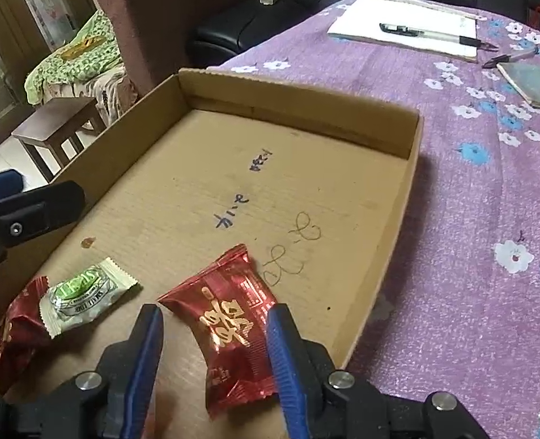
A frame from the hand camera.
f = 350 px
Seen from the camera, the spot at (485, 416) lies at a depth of 0.12 metres.
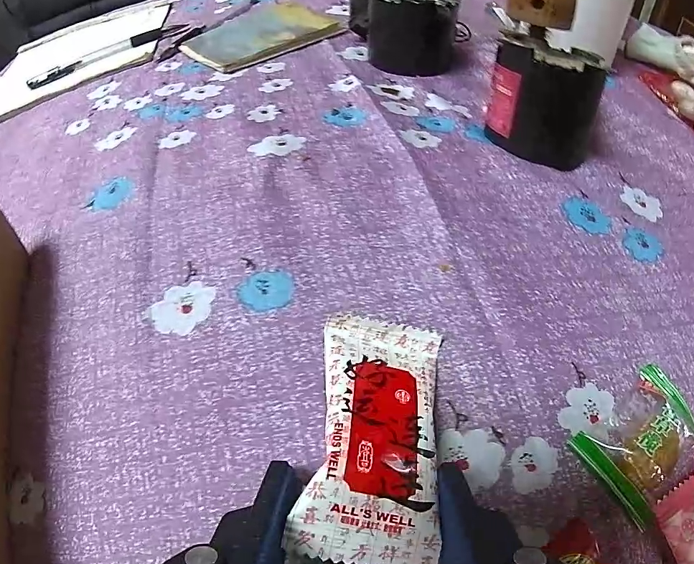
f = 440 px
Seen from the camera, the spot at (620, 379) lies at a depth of 0.14 metres.
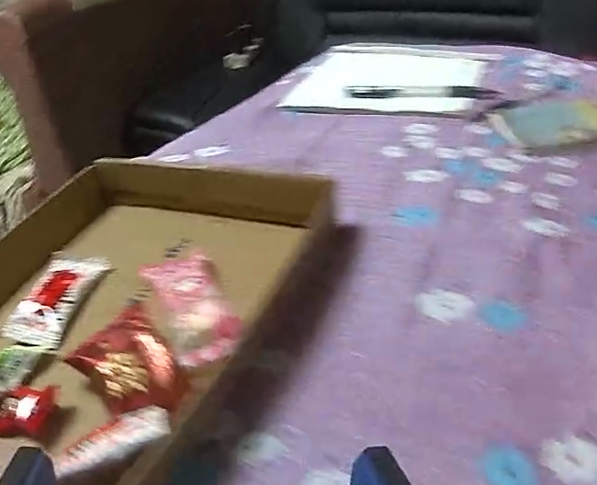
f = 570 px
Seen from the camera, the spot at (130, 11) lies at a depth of 1.38 metres.
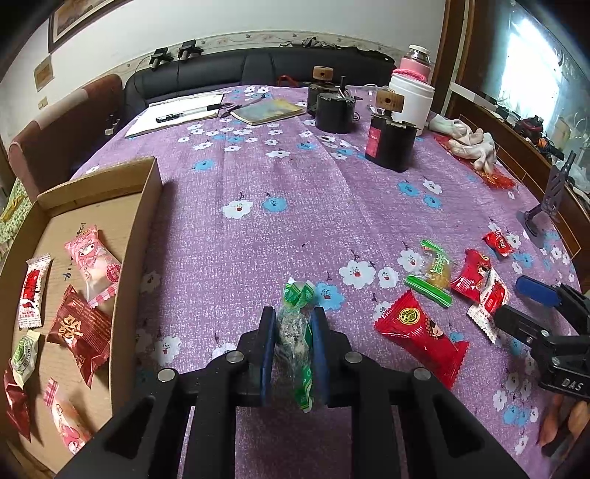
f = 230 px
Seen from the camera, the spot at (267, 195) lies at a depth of 0.20 metres.
